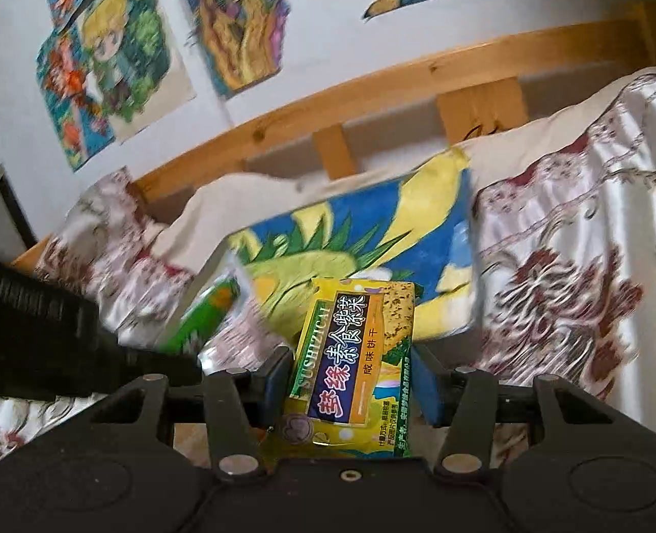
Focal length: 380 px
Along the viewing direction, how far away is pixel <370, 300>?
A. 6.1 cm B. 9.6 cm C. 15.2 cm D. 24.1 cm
C. 15.2 cm
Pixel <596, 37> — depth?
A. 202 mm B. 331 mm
B. 331 mm
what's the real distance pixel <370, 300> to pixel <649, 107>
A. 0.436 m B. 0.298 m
B. 0.298 m
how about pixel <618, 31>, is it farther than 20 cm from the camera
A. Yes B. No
A. Yes
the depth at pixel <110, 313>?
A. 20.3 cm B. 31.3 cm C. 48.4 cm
C. 48.4 cm
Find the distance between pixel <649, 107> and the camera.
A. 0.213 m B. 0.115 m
A. 0.213 m
